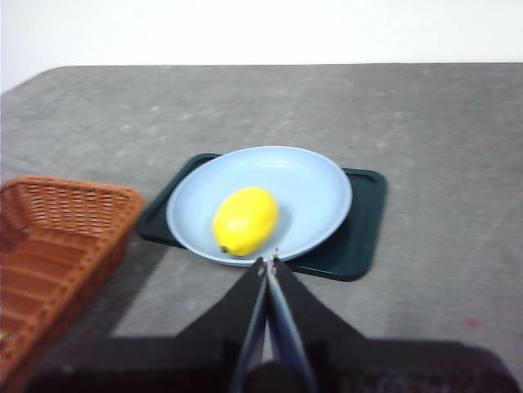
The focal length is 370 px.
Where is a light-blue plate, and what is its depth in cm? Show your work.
Position in the image: (311, 188)
Opposite edges: (167, 219), (351, 191)
Size in pixels = √((351 - 167)² + (219 - 191)²) = 186 px
Physical size ≈ 19.6 cm
Distance from the camera = focal length × physical size / size in pixels = 370 × 19.6 / 186 = 39.0 cm
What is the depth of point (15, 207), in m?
0.420
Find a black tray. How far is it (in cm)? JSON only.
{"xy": [341, 258], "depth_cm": 35.5}
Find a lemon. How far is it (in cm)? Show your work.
Position in the image: (246, 219)
Opposite edges: (219, 246), (270, 194)
Size in pixels = √((270 - 219)² + (246 - 194)²) = 73 px
Physical size ≈ 7.2 cm
Distance from the camera = focal length × physical size / size in pixels = 370 × 7.2 / 73 = 36.5 cm
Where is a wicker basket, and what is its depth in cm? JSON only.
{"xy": [66, 228], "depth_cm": 42.8}
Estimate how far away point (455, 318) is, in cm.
30.2
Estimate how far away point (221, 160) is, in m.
0.469
